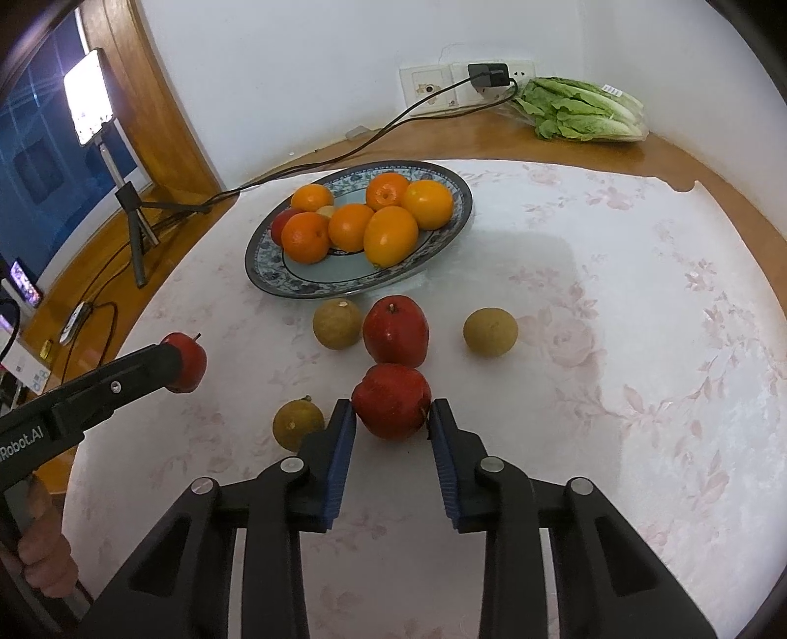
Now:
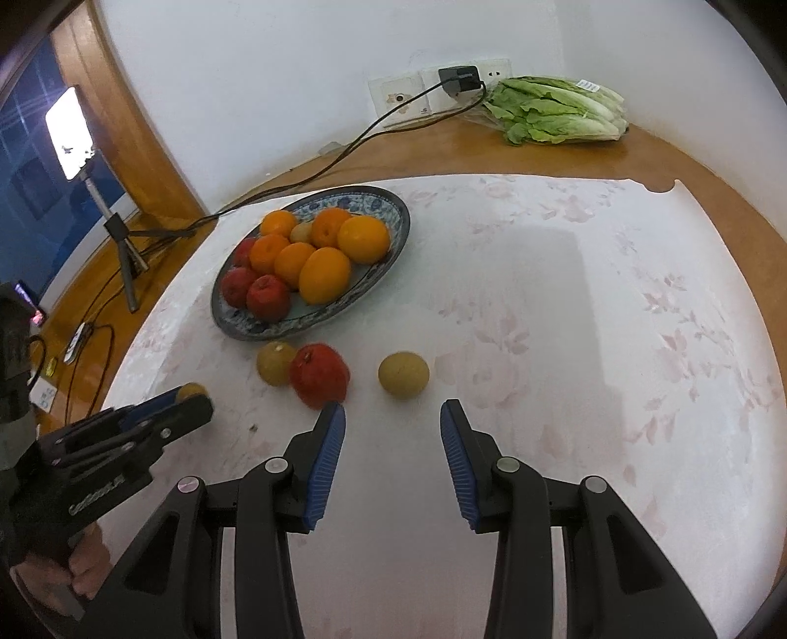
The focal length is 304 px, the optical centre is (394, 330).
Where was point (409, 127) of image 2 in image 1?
[438, 117]
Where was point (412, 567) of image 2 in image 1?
hidden
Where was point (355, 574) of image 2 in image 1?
[447, 560]
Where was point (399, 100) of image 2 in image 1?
[428, 90]
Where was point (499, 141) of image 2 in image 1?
[530, 136]
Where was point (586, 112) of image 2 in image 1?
[612, 114]
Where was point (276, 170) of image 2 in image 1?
[300, 150]
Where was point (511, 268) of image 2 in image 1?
[569, 243]
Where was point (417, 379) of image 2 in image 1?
[510, 336]
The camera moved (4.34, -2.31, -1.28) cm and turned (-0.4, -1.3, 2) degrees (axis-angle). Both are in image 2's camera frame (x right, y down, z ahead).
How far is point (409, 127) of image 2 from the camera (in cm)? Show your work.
Same point in image 1: (438, 117)
Lens distortion: too large to triangulate
Estimated depth ≈ 41.1 cm
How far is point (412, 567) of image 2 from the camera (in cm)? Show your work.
Same point in image 1: hidden, so can't triangulate
Estimated depth ≈ 10.2 cm
